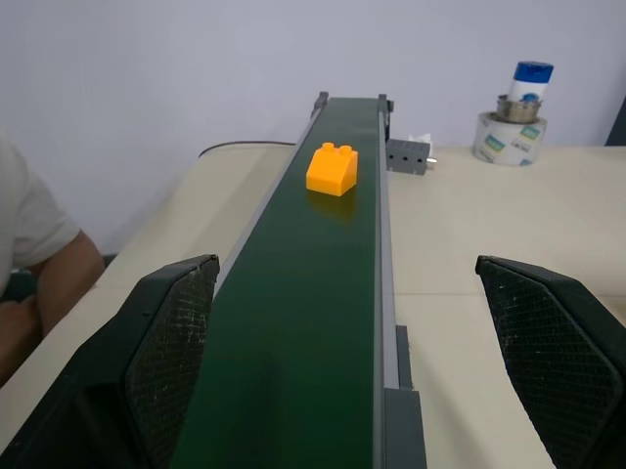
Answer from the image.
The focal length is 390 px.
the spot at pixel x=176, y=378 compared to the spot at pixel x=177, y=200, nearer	the spot at pixel x=176, y=378
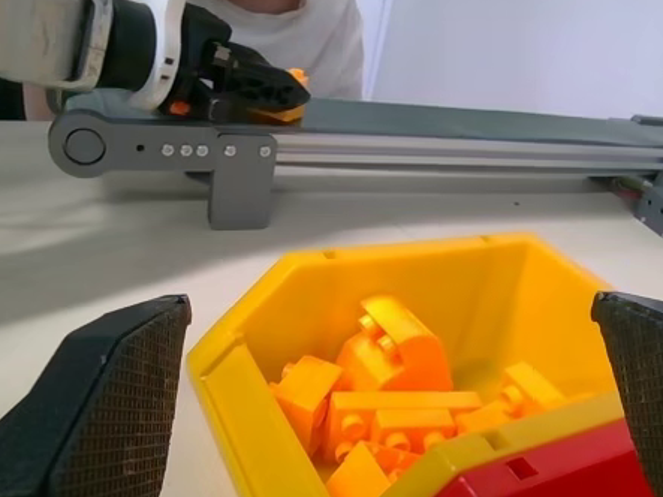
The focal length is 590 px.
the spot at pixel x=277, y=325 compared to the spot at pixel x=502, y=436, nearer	the spot at pixel x=502, y=436
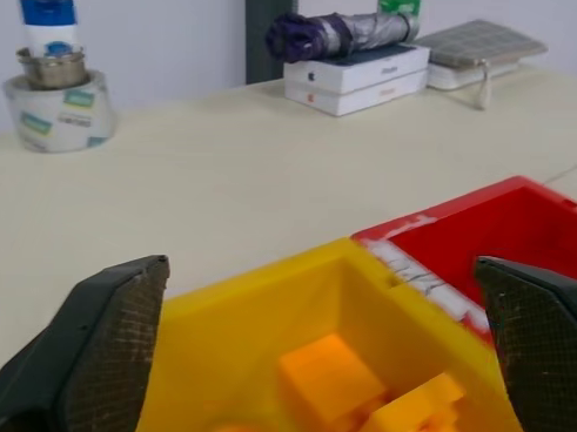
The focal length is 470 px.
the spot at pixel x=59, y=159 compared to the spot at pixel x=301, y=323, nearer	the spot at pixel x=301, y=323
